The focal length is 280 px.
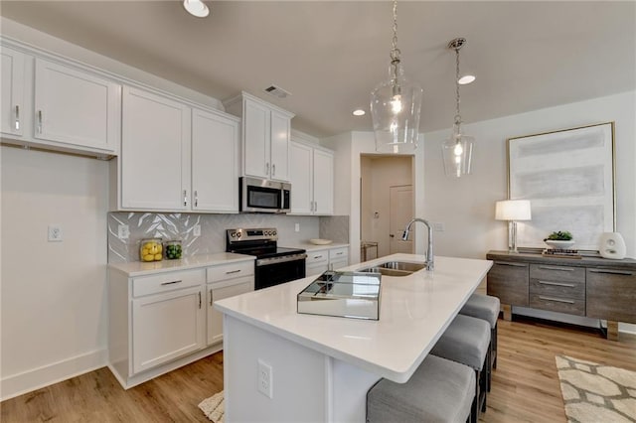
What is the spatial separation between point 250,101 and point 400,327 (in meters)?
2.79

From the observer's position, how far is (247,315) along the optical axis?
3.82 ft

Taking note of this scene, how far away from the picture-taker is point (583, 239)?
3.24m

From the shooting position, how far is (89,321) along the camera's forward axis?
231 centimetres

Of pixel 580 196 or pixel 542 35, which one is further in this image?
pixel 580 196

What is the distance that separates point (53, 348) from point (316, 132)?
12.5 feet

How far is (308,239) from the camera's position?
4.45 m

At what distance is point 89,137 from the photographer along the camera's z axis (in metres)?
2.04

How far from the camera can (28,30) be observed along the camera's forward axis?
199 cm

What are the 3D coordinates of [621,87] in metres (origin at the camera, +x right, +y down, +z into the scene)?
(3.24, -1.32, 2.96)

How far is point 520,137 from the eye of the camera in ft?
11.9

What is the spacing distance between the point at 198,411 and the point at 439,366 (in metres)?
1.57

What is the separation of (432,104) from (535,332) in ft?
9.37

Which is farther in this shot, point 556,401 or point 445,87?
point 445,87

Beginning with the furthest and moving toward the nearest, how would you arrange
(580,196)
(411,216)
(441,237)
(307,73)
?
1. (411,216)
2. (441,237)
3. (580,196)
4. (307,73)

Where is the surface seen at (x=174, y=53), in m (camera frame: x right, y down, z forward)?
(-1.17, -1.29, 2.27)

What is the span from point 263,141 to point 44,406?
278 centimetres

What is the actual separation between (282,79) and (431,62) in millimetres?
1370

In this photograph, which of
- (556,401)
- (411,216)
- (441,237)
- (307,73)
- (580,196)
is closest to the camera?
(556,401)

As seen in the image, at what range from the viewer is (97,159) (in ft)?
7.72

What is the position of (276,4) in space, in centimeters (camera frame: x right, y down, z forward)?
(-26, -131, 176)

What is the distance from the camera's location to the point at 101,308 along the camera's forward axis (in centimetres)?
236
